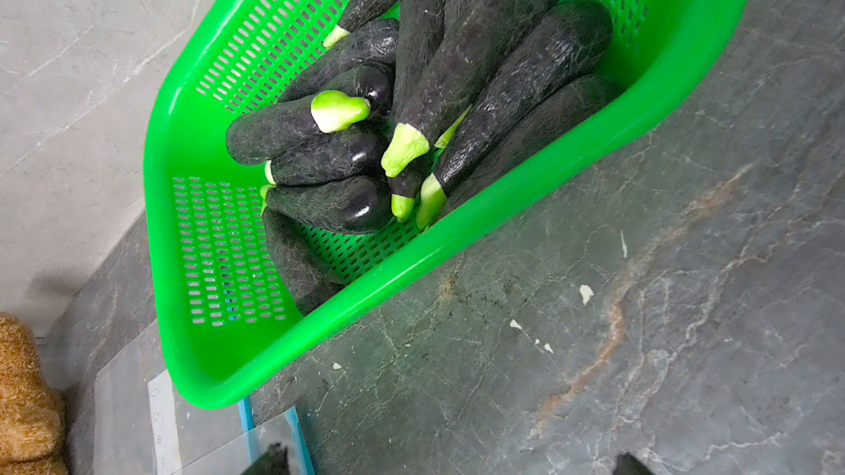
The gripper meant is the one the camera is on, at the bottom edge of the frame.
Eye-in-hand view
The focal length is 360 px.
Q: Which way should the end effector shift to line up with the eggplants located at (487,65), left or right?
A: Right
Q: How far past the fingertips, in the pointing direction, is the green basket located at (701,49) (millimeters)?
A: 72 mm
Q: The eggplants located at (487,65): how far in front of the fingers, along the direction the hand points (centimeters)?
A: 17.5 cm
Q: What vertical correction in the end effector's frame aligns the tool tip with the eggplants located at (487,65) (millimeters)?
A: 89 mm up
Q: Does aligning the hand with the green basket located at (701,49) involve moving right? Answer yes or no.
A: Yes
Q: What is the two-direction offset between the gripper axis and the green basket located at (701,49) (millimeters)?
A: 79 mm right / 93 mm up
